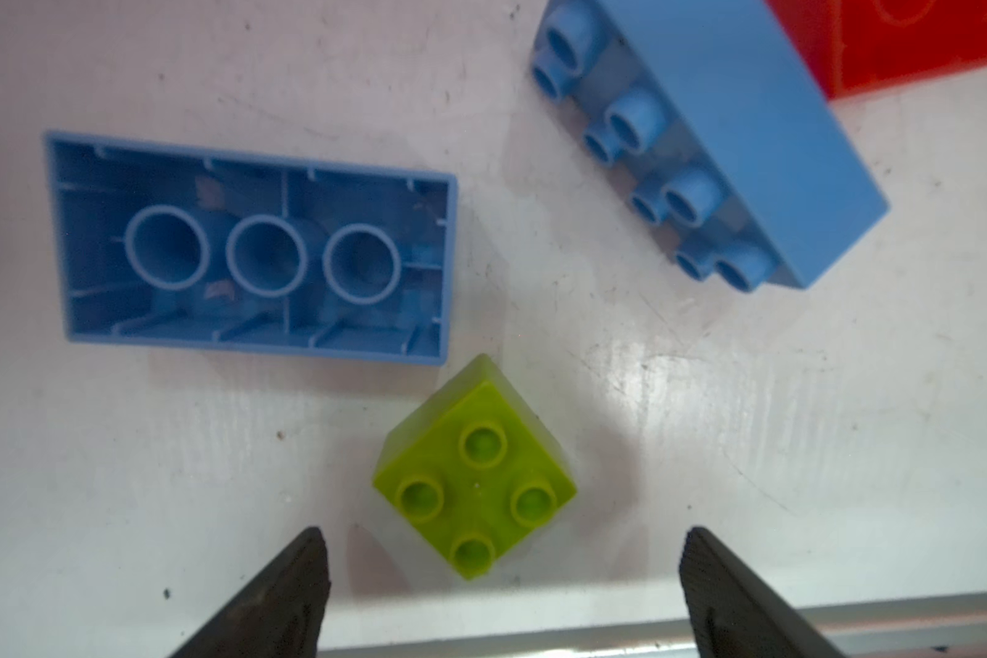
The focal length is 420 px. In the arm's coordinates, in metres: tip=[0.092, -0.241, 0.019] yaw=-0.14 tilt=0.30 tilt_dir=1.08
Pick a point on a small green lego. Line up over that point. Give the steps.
Small green lego: at (476, 468)
Where the gripper would land: (494, 513)
Offset right in the image ≈ -0.007 m
Offset up in the image ≈ 0.025 m
Image right, in the arm's axes = (cos(yaw), sin(yaw)) = (cos(-0.14), sin(-0.14)) = (0.990, -0.140)
Image up, in the arm's axes = (-sin(yaw), cos(yaw)) = (0.140, 0.990)
Move = offset right × image right + offset up × image up = -0.007 × (0.990, -0.140) + 0.025 × (0.140, 0.990) = (-0.003, 0.026) m
New position = tip + move = (0.092, -0.241) + (-0.003, 0.026) = (0.089, -0.215) m
Length of the move = √((-0.003)² + 0.026²) = 0.026 m
Lined up before moving (within 0.02 m)? 0.026 ≥ 0.02, so no
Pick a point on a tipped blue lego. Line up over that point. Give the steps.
Tipped blue lego: at (723, 115)
Where the gripper would land: (494, 513)
Offset right in the image ≈ 0.033 m
Offset up in the image ≈ 0.084 m
Image right, in the arm's axes = (cos(yaw), sin(yaw)) = (cos(-0.14), sin(-0.14)) = (0.990, -0.140)
Image up, in the arm's axes = (-sin(yaw), cos(yaw)) = (0.140, 0.990)
Move = offset right × image right + offset up × image up = 0.033 × (0.990, -0.140) + 0.084 × (0.140, 0.990) = (0.044, 0.079) m
New position = tip + move = (0.092, -0.241) + (0.044, 0.079) = (0.136, -0.162) m
Length of the move = √(0.044² + 0.079²) = 0.090 m
Lined up before moving (within 0.02 m)? 0.090 ≥ 0.02, so no
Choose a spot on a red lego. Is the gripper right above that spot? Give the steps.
Red lego: at (908, 20)
Where the gripper would land: (494, 513)
Offset right in the image ≈ 0.072 m
Offset up in the image ≈ 0.103 m
Image right, in the arm's axes = (cos(yaw), sin(yaw)) = (cos(-0.14), sin(-0.14)) = (0.990, -0.140)
Image up, in the arm's axes = (-sin(yaw), cos(yaw)) = (0.140, 0.990)
Move = offset right × image right + offset up × image up = 0.072 × (0.990, -0.140) + 0.103 × (0.140, 0.990) = (0.086, 0.092) m
New position = tip + move = (0.092, -0.241) + (0.086, 0.092) = (0.178, -0.149) m
Length of the move = √(0.086² + 0.092²) = 0.126 m
Lined up (within 0.02 m)? 0.126 ≥ 0.02, so no
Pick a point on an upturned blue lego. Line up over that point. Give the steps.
Upturned blue lego: at (254, 250)
Where the gripper would land: (494, 513)
Offset right in the image ≈ -0.045 m
Offset up in the image ≈ 0.065 m
Image right, in the arm's axes = (cos(yaw), sin(yaw)) = (cos(-0.14), sin(-0.14)) = (0.990, -0.140)
Image up, in the arm's axes = (-sin(yaw), cos(yaw)) = (0.140, 0.990)
Move = offset right × image right + offset up × image up = -0.045 × (0.990, -0.140) + 0.065 × (0.140, 0.990) = (-0.035, 0.071) m
New position = tip + move = (0.092, -0.241) + (-0.035, 0.071) = (0.057, -0.170) m
Length of the move = √((-0.035)² + 0.071²) = 0.079 m
Lined up before moving (within 0.02 m)? 0.079 ≥ 0.02, so no
